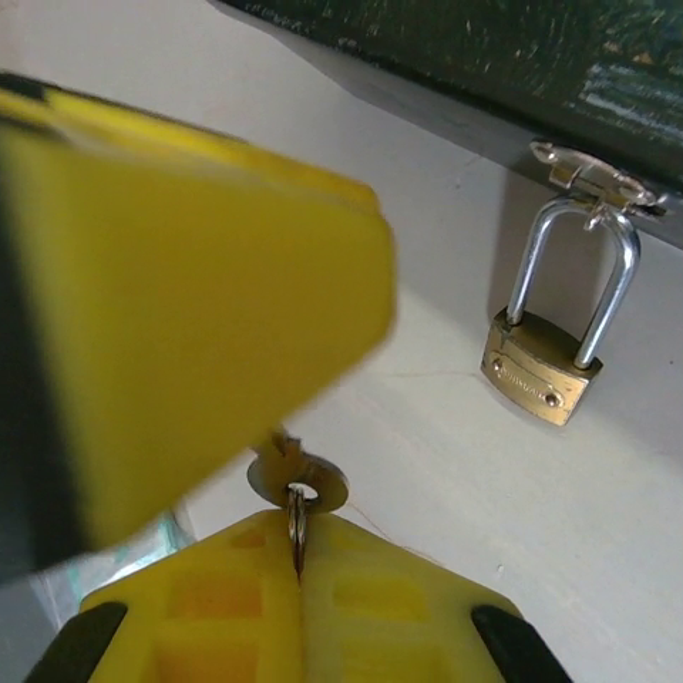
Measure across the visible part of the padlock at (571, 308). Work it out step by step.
Real span ≈ 2.4 cm
Edge pixels: (515, 285), (608, 324)
Span in pixels = √((608 − 515)² + (324 − 285)²) = 101 px
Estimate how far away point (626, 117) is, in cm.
8.5
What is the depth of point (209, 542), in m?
0.080
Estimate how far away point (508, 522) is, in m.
0.177
